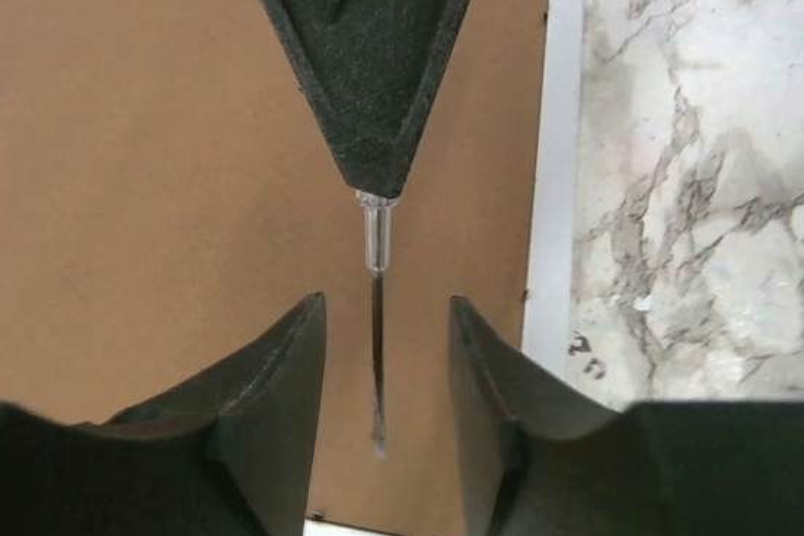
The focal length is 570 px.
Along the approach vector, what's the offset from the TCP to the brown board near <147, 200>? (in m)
0.128
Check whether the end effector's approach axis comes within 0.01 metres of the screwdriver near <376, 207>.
no
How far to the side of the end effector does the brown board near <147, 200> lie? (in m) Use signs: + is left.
0.134
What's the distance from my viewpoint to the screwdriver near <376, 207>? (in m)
0.124
